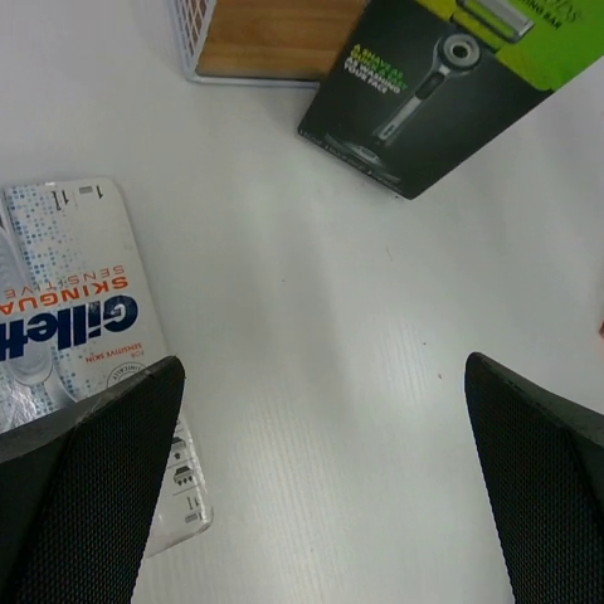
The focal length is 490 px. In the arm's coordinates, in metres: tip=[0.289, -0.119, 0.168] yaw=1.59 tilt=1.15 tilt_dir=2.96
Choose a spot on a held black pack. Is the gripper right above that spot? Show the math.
Held black pack: pixel (457, 76)
Going straight down, the gripper lands at: (215, 391)
Offset right in the image ≈ 0.089 m
Offset up in the image ≈ 0.151 m
Image right, in the arm's axes = (cos(yaw), sin(yaw)) = (cos(1.59), sin(1.59)) = (-0.019, 1.000)
Image up, in the arm's axes = (-sin(yaw), cos(yaw)) = (-1.000, -0.019)
Move = offset right · image right + offset up · image up = 0.089 · (-0.019, 1.000) + 0.151 · (-1.000, -0.019) = (-0.153, 0.086) m
Goal = tip + move = (0.289, -0.119) + (-0.153, 0.086) = (0.136, -0.033) m
Length of the move = √((-0.153)² + 0.086²) = 0.176 m
Lined up (within 0.02 m)? 0.176 ≥ 0.02, so no
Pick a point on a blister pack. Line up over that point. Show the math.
Blister pack: pixel (28, 313)
Going straight down, the gripper lands at: (215, 391)
Offset right in the image ≈ -0.099 m
Offset up in the image ≈ 0.035 m
Image right, in the arm's axes = (cos(yaw), sin(yaw)) = (cos(1.59), sin(1.59)) = (-0.019, 1.000)
Image up, in the arm's axes = (-sin(yaw), cos(yaw)) = (-1.000, -0.019)
Move = offset right · image right + offset up · image up = -0.099 · (-0.019, 1.000) + 0.035 · (-1.000, -0.019) = (-0.033, -0.100) m
Goal = tip + move = (0.289, -0.119) + (-0.033, -0.100) = (0.256, -0.219) m
Length of the move = √((-0.033)² + (-0.100)²) = 0.105 m
Lined up to begin with (within 0.02 m)? 0.105 ≥ 0.02, so no
